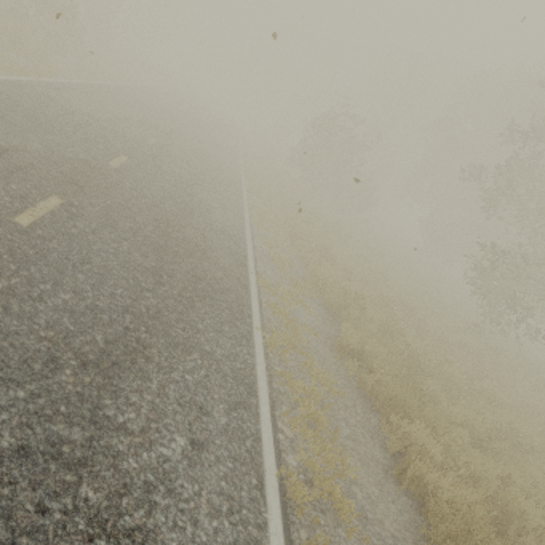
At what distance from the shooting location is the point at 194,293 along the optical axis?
24.9 ft

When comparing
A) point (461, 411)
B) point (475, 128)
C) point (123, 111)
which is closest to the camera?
point (461, 411)

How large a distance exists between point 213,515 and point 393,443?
402cm

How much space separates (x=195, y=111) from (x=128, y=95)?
1346cm

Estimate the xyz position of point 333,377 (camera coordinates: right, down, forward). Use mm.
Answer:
(931, 1668, 8241)

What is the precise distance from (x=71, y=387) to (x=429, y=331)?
43.6 ft

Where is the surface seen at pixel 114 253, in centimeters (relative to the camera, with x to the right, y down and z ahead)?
(-222, -27, 694)

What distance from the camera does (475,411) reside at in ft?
35.2

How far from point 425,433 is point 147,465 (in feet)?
15.7

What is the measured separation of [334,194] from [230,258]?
2284 centimetres

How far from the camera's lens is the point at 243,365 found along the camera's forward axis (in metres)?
6.68

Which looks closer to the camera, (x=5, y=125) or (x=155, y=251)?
(x=155, y=251)

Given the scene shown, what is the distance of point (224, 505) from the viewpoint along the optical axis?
4226mm

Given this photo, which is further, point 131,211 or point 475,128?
point 475,128

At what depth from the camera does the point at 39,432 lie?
3541 mm

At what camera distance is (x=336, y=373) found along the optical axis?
356 inches

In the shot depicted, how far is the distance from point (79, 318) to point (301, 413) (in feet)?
10.8

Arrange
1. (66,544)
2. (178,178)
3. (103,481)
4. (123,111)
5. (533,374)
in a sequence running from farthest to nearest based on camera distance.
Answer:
(533,374) > (123,111) > (178,178) > (103,481) > (66,544)

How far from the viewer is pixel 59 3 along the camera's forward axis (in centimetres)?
2165

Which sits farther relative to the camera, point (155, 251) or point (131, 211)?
point (131, 211)

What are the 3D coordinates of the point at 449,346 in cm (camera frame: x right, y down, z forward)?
(520, 218, 1583)
